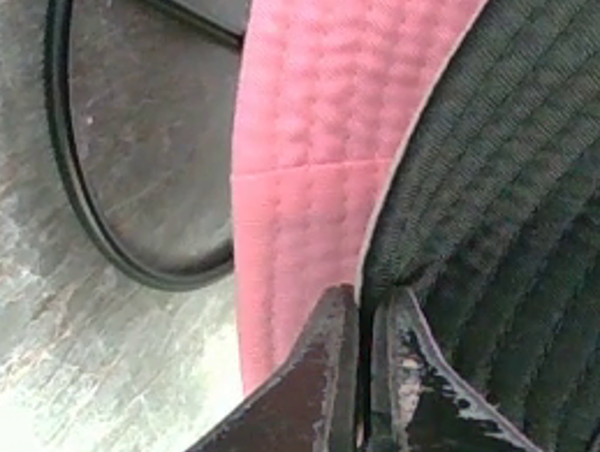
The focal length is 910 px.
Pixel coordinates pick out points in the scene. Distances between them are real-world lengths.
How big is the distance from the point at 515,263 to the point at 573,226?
0.012 meters

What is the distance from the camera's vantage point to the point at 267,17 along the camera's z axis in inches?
5.19

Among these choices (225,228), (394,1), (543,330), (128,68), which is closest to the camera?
(394,1)

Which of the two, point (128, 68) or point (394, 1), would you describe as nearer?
point (394, 1)

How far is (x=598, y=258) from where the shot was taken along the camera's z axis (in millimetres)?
162

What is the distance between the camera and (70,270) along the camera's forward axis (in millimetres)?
217

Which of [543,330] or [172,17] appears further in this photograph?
[172,17]

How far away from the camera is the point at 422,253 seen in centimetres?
15.2

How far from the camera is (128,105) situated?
22.2cm

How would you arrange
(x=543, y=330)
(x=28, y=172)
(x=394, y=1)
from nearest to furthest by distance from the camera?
1. (x=394, y=1)
2. (x=543, y=330)
3. (x=28, y=172)

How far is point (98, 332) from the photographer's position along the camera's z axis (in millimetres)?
233

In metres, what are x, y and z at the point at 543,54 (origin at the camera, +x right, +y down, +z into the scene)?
(0.040, -0.028, 0.145)

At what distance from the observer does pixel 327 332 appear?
0.117 meters

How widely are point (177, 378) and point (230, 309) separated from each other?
30 mm

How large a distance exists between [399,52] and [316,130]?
0.018m

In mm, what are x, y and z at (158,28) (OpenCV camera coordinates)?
(-35, -49, 225)

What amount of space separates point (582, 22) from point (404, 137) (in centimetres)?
3.6

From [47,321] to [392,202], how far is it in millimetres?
103

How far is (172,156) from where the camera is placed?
24.3 centimetres

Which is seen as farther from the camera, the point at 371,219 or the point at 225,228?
the point at 225,228

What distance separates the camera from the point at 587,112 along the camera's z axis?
0.150 m

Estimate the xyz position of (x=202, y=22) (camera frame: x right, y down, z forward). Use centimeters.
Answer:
(-2.6, -5.4, 24.0)
